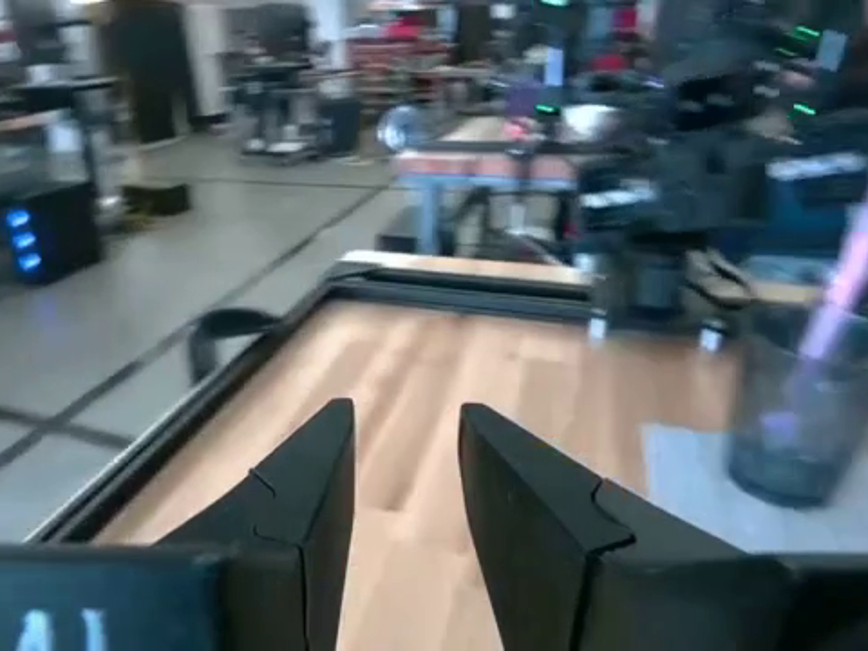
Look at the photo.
How far do the arm's fingertips sit from the cup? A rough figure will do. Tell me briefly. 35 cm from the fingertips.
